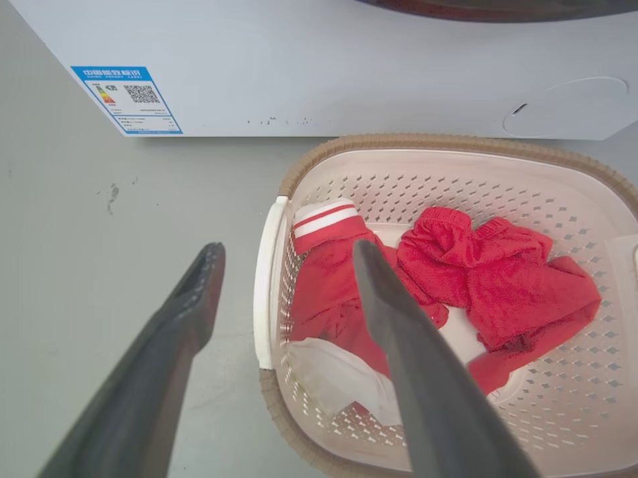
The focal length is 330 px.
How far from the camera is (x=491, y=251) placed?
1.058ft

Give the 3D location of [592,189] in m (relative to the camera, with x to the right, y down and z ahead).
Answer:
(0.242, -0.044, 0.292)

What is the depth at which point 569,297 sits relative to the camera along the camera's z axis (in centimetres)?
30.6

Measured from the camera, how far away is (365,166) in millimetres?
288

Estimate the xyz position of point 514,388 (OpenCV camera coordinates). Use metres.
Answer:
(0.200, 0.154, 0.344)

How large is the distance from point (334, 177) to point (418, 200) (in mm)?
97

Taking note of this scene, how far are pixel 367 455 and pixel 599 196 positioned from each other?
296mm

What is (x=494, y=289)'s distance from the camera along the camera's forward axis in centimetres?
32.3

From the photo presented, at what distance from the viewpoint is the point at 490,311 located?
0.323m

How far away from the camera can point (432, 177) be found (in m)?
0.301

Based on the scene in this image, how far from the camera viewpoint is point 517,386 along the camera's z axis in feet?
1.130

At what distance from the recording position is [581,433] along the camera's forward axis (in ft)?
0.929

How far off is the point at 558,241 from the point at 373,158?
21.8 centimetres

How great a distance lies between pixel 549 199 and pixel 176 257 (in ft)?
1.223

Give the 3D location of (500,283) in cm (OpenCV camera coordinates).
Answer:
(17.4, 4.3, 32.2)

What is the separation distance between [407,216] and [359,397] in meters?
0.187

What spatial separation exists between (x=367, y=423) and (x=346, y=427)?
0.065ft

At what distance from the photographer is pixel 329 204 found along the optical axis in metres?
0.296
